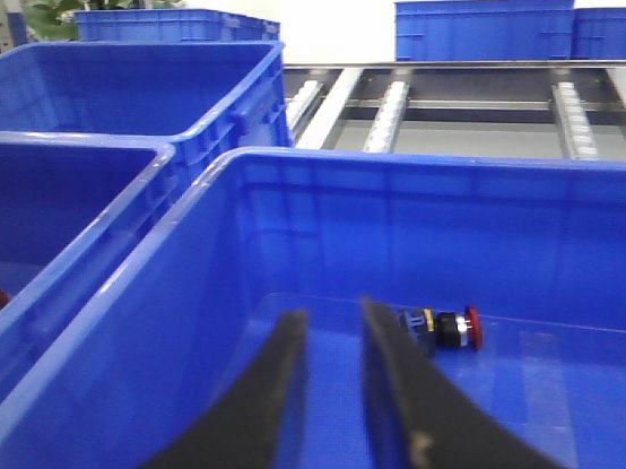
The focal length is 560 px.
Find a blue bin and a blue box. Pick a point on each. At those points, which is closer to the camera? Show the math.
Blue bin: pixel (57, 213), depth ≈ 57.6 cm
Blue box: pixel (483, 29), depth ≈ 141.9 cm
Depths: 57.6 < 141.9
Answer: blue bin
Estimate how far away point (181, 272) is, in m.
0.402
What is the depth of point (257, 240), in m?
0.524
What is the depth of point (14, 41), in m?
1.526
